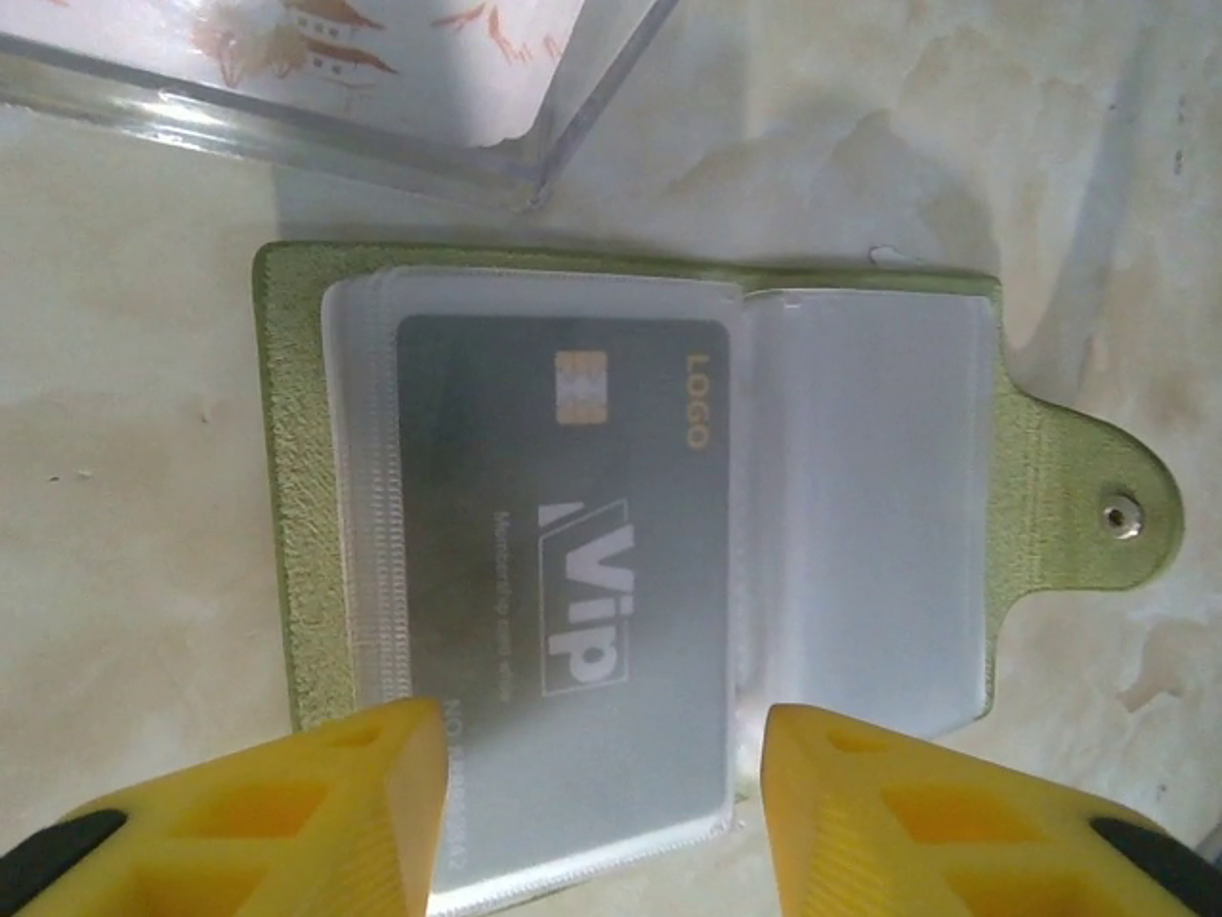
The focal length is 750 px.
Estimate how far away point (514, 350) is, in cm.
10.8
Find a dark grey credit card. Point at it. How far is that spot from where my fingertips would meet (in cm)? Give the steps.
Where the fingertips would meet: at (604, 739), depth ≈ 9.4 cm
Dark grey credit card: at (566, 440), depth ≈ 11.2 cm
Ahead = object depth − fingertip depth = 11.2 − 9.4 = 1.8 cm
Right of the fingertips ≈ -0.6 cm
Down from the fingertips ≈ -3.8 cm
Total distance = √(ahead² + right² + down²) = √(1.8² + (-0.6)² + (-3.8)²) = 4.2 cm
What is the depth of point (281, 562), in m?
0.106
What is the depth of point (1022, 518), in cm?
17.5
